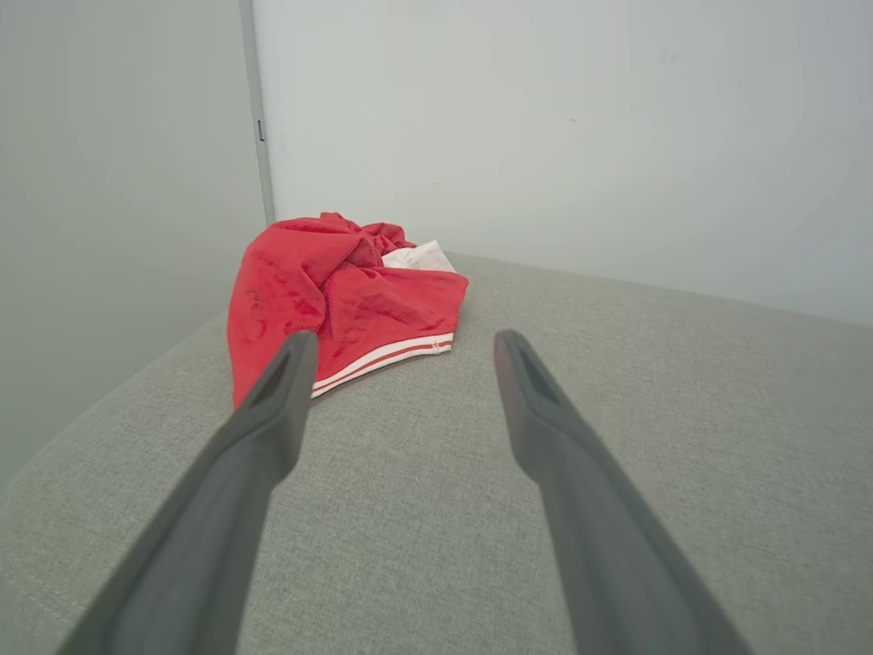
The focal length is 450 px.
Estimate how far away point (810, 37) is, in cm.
52.4
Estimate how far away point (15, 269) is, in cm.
50.2
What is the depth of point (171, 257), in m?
0.700
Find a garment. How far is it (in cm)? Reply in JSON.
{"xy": [316, 283], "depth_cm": 35.5}
